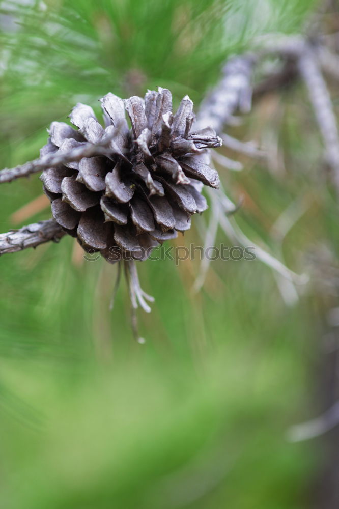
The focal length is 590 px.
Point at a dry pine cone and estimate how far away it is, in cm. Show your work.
Location: (131, 175)
Edges: (65, 230), (193, 118)
Span in the image = sqrt((193 - 65)**2 + (230 - 118)**2) = 170 px
True span ~ 5.2 cm
Depth = focal length * true span / span in the image = 590 * 5.2 / 170 = 18.0 cm
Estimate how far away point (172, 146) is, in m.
0.179
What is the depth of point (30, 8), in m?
0.229
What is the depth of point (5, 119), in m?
0.259
